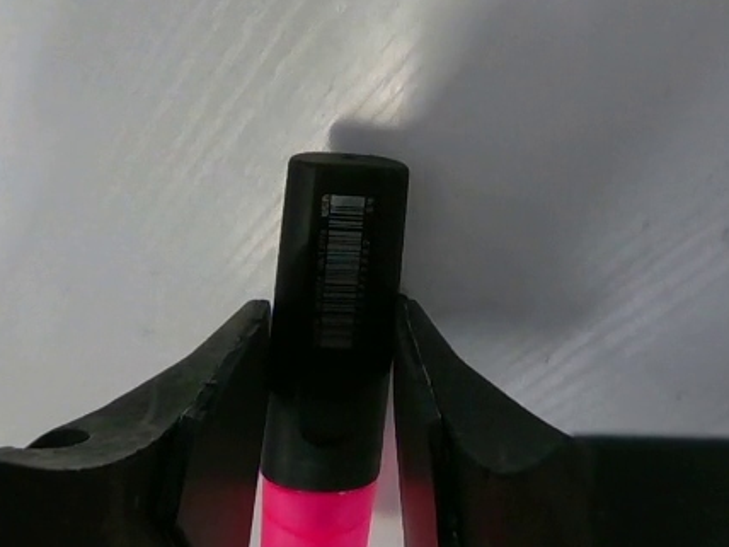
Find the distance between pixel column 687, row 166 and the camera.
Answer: 12.3cm
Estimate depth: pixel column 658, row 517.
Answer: 3.2cm
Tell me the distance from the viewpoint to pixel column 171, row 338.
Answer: 17.9cm
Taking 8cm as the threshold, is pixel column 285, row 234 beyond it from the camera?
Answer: yes
